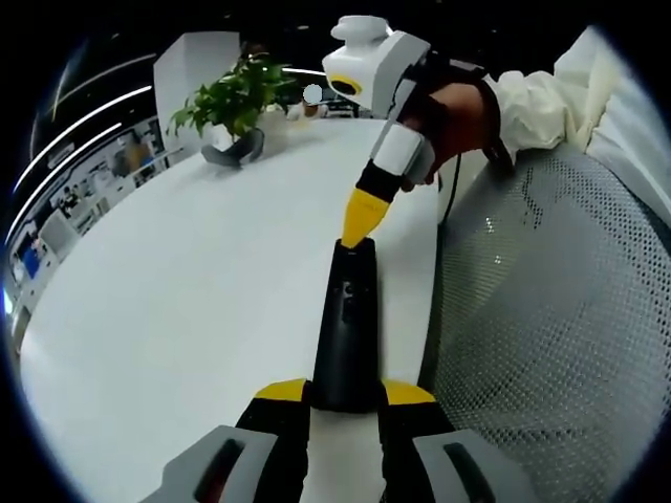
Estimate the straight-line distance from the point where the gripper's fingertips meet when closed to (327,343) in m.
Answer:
0.012

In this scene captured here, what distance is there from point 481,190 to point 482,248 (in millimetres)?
74

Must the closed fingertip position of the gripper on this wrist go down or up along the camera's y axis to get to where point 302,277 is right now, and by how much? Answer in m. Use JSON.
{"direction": "up", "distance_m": 0.045}

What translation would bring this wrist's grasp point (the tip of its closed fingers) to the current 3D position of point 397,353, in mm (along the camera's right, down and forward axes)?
(36, 4, 12)

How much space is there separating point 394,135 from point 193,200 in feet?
1.331

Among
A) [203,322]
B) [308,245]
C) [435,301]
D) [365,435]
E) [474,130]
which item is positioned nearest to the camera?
[365,435]

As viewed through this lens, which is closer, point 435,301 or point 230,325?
point 230,325

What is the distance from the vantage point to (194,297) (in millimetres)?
172

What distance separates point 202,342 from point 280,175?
339 millimetres

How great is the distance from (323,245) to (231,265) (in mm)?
97

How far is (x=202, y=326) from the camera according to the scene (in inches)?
5.93

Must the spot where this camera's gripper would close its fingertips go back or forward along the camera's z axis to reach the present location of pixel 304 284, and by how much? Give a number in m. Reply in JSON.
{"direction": "forward", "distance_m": 0.058}

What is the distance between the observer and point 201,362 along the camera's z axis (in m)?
0.128

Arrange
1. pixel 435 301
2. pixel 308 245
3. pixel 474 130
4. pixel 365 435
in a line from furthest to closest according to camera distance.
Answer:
pixel 308 245 > pixel 435 301 > pixel 474 130 > pixel 365 435

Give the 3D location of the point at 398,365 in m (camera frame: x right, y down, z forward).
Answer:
(0.033, 0.061, 0.130)

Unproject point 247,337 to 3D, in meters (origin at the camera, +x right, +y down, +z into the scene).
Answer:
(-0.073, 0.049, 0.146)

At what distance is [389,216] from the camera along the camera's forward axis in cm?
25.9

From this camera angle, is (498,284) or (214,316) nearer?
(498,284)

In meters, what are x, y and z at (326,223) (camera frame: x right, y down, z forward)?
(-0.024, -0.053, 0.249)

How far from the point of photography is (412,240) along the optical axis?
0.730ft

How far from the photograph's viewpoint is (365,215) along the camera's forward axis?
0.147 m

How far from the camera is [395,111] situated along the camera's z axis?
107mm

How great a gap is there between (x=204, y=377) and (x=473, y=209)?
0.277 meters

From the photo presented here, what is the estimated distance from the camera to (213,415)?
10.1cm

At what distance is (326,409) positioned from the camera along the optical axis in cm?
10.2

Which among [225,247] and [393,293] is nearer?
[393,293]

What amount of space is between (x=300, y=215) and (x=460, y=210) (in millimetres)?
190
